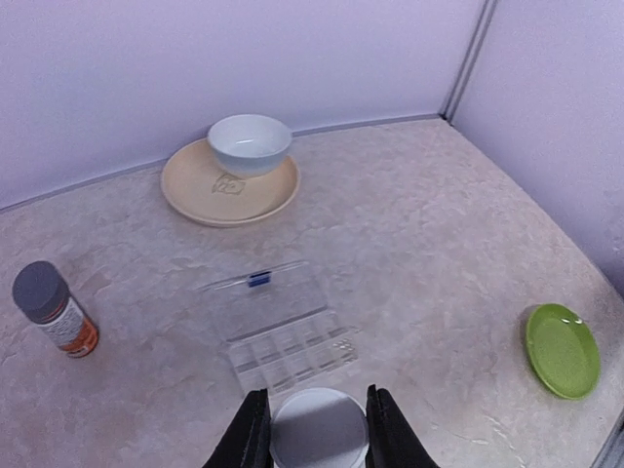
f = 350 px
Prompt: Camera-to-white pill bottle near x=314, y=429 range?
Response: Around 8.3 cm

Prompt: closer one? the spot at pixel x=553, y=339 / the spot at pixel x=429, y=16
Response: The spot at pixel x=553, y=339

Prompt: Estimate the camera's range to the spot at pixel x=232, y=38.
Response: Around 45.2 cm

